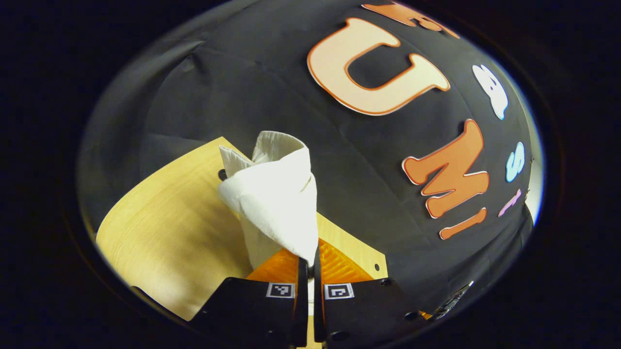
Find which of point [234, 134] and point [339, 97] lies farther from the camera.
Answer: point [234, 134]
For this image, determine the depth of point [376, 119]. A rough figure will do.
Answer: 14 in
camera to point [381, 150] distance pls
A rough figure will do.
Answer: 16 in
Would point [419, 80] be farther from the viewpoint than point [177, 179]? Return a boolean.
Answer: false
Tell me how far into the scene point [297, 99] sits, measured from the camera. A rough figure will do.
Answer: 15 in
